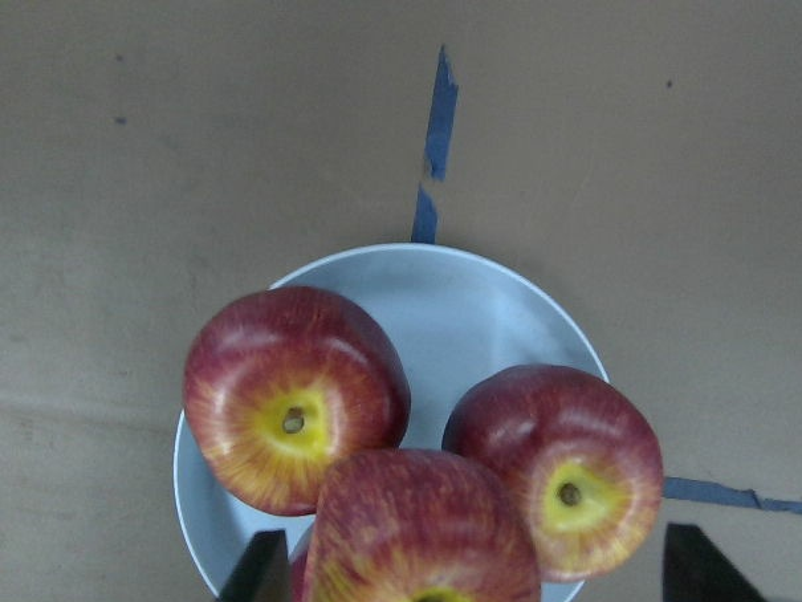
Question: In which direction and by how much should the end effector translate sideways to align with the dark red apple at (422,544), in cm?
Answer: Left: 1.3 cm

